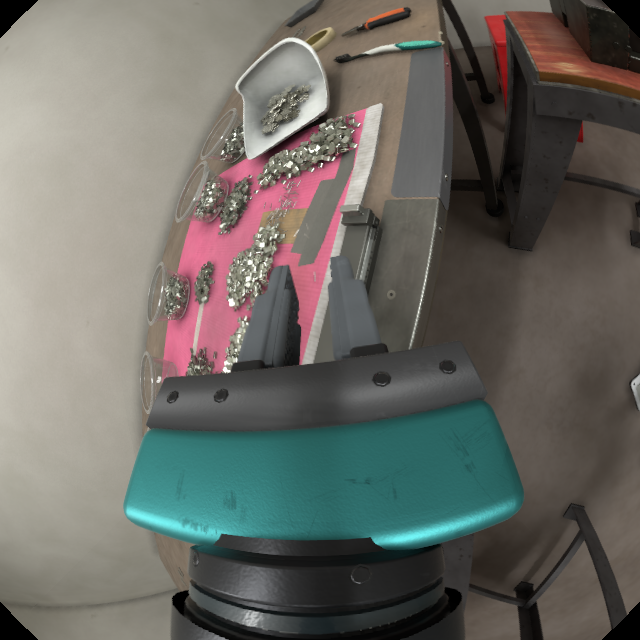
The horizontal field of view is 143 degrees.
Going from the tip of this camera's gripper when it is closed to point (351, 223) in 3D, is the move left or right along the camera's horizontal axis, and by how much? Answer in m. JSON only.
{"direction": "right", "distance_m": 0.028}

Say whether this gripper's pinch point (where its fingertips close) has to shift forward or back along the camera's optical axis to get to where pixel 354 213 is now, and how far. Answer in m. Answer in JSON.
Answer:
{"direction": "forward", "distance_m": 0.030}

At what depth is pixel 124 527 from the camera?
1.980 ft

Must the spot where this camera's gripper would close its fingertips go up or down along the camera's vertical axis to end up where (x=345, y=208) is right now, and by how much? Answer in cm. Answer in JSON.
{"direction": "up", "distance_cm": 6.1}

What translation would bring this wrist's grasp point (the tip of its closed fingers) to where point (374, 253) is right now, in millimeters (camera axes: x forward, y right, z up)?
(41, 46, 29)

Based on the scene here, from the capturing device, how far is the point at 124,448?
25.00 inches

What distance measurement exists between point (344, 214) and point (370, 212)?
2.1cm

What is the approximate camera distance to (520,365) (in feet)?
2.118

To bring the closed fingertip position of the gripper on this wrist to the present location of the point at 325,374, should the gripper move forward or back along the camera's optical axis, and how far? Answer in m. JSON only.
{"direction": "back", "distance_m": 0.086}

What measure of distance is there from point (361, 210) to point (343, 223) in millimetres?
21

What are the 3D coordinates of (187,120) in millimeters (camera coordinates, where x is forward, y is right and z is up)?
(576, -429, 647)

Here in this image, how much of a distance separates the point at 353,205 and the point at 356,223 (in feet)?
0.048

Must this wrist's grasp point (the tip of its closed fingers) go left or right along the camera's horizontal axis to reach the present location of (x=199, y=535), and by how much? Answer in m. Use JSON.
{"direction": "left", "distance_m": 0.021}

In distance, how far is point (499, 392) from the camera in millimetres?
679

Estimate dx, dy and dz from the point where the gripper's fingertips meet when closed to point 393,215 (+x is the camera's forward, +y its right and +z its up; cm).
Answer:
(3.9, 6.3, 6.1)

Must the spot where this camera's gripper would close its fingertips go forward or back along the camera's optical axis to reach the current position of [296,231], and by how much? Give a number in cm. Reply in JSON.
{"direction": "forward", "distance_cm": 10.6}

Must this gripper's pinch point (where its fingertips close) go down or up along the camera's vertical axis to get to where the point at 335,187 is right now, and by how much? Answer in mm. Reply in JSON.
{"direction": "up", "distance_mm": 107}

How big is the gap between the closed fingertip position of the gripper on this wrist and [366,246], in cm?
6.2

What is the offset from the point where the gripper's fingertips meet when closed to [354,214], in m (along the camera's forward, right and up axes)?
(0.032, 0.030, 0.057)

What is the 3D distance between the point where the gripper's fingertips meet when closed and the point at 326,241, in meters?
0.092
